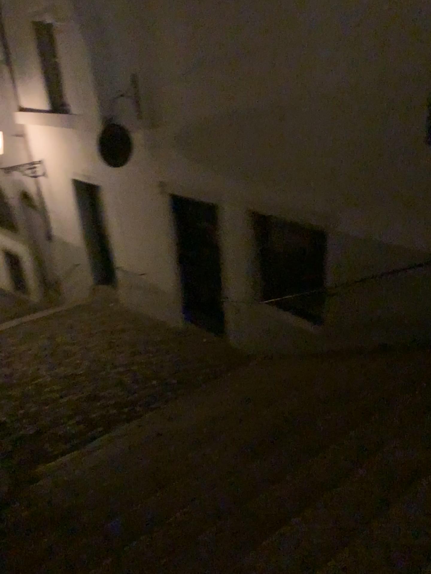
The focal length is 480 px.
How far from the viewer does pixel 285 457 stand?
295cm

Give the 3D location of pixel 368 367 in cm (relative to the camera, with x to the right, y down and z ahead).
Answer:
(139, 79, 432)

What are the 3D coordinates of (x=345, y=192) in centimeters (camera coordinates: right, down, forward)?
(125, -84, 456)

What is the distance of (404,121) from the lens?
388cm

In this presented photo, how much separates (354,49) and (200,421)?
3.50 m

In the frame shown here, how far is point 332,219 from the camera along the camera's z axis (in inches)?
190

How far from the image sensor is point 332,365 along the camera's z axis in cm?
478

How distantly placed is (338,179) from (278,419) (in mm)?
2319

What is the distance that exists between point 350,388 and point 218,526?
73.7 inches

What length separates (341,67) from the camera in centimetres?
416

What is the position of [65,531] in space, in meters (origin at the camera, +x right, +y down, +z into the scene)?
(-0.94, 1.58, 3.02)

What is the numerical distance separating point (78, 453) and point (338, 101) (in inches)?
163

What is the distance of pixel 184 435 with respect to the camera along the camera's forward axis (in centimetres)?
417

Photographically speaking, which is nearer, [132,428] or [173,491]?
[173,491]

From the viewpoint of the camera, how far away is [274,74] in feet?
15.8

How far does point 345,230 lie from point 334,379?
145 centimetres

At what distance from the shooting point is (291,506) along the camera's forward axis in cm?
234

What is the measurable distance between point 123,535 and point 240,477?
737 millimetres

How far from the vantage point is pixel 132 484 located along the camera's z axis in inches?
135
